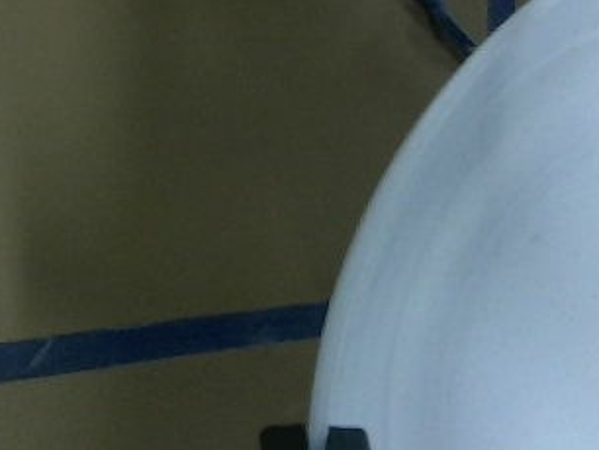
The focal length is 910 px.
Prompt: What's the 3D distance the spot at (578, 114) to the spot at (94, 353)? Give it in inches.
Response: Approximately 4.9 in.

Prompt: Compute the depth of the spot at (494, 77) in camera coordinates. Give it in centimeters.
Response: Approximately 16.6 cm.

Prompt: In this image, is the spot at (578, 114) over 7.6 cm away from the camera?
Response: Yes.

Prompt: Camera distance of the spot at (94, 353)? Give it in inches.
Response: Approximately 8.8 in.

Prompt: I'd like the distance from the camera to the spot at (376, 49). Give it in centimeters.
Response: Approximately 24.3 cm.

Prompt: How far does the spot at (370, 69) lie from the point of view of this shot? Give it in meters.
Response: Approximately 0.243 m.

